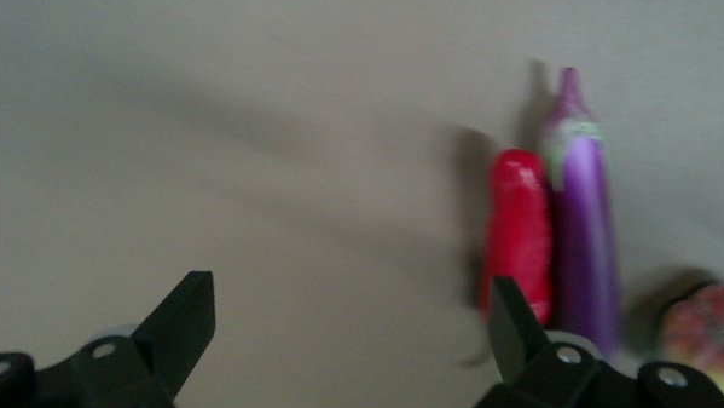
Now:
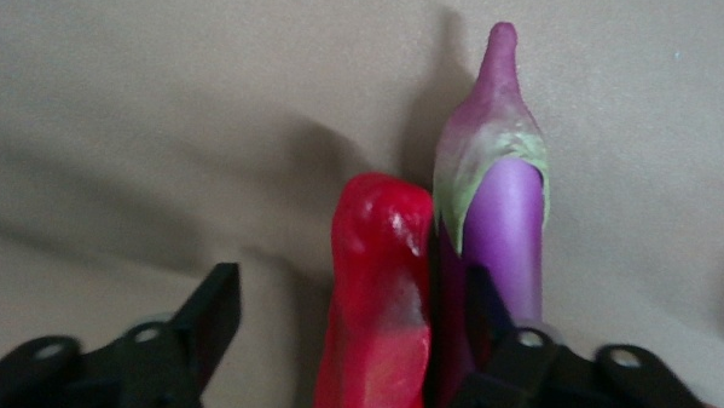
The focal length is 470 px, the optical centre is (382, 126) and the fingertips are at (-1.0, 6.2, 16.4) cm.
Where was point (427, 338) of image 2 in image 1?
[550, 236]
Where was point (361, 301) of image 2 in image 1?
[508, 212]
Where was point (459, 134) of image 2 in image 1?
[551, 126]
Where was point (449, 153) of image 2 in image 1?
[545, 136]
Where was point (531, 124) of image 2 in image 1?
[591, 117]
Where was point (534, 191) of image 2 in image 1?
[595, 154]
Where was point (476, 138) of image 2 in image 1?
[561, 127]
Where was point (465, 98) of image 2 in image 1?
[552, 107]
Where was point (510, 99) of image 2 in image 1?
[577, 106]
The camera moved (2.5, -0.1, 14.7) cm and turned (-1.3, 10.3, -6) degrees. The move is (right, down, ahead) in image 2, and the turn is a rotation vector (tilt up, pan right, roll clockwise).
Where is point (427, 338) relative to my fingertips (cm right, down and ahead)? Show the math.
Match in image 1: (550, 236)
Lens distortion: small
Corrected for the turn = (550, 236) rotated by (1.3, -10.3, 6) degrees = (448, 232)
Shift in y = 232 - 338 = -106 px
Pixels from centre = 232 - 126 = 106 px
Depth = (focal length × move down - pixels from centre × move ahead) / shift = (470 × (-0.1) - 106 × 14.7) / (-106) = (-47 - 1558.2) / (-106) = -1605.2 / (-106) = 15.1 cm
Right of the camera = (x - centre x) × depth / focal length = (427 - 382) × 15.1 / 470 = 1.4 cm
Down from the camera = (y - centre y) × depth / focal length = (338 - 126) × 15.1 / 470 = 6.8 cm
From the fingertips = (right, down, depth) - fingertips = (1.4, 6.8, 15.1) - (-1.0, 6.2, 16.4) = (2.4, 0.6, -1.3) cm
If I closed now, would that point be between the fingertips? maybe
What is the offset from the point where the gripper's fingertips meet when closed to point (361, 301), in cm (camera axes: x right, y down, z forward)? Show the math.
Match in image 1: (508, 212)
Lens distortion: small
Corrected for the turn = (508, 212) rotated by (1.3, -10.3, 6) degrees = (412, 207)
Shift in y = 207 - 301 = -94 px
Pixels from centre = 207 - 126 = 81 px
Depth = (focal length × move down - pixels from centre × move ahead) / shift = (470 × (-0.1) - 81 × 14.7) / (-94) = (-47 - 1190.7) / (-94) = -1237.7 / (-94) = 13.2 cm
Right of the camera = (x - centre x) × depth / focal length = (361 - 382) × 13.2 / 470 = -0.6 cm
Down from the camera = (y - centre y) × depth / focal length = (301 - 126) × 13.2 / 470 = 4.9 cm
From the fingertips = (right, down, depth) - fingertips = (-0.6, 4.9, 13.2) - (-1.0, 6.2, 16.4) = (0.4, -1.3, -3.2) cm
If I closed now, would that point be between the fingertips? maybe
